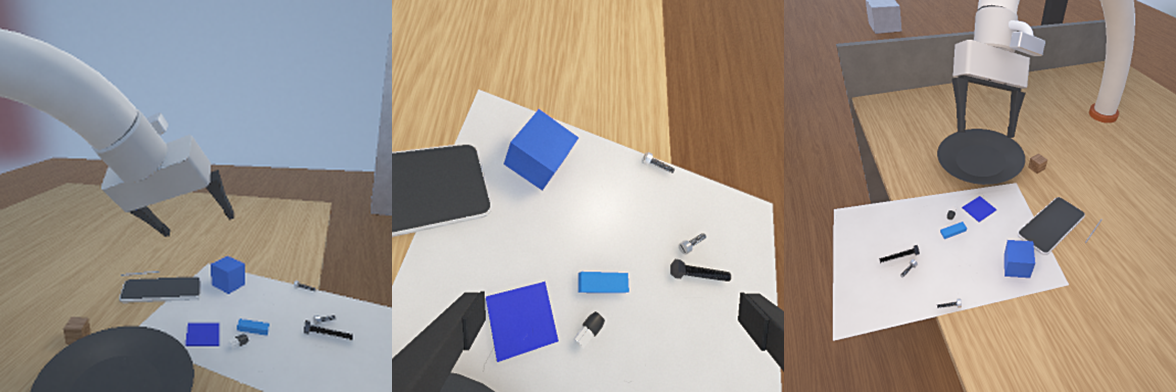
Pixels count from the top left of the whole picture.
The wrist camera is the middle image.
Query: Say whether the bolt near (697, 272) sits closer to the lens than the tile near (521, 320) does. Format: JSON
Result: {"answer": false}
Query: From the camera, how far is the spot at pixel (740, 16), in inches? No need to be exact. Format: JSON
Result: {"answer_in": 85}
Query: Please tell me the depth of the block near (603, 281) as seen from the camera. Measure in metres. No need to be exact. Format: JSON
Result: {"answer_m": 0.34}
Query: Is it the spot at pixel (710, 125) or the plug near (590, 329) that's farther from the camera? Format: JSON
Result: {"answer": "spot at pixel (710, 125)"}
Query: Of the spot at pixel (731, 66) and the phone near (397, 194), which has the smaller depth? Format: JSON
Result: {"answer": "phone near (397, 194)"}
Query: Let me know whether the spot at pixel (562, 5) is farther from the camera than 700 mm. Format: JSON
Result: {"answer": false}
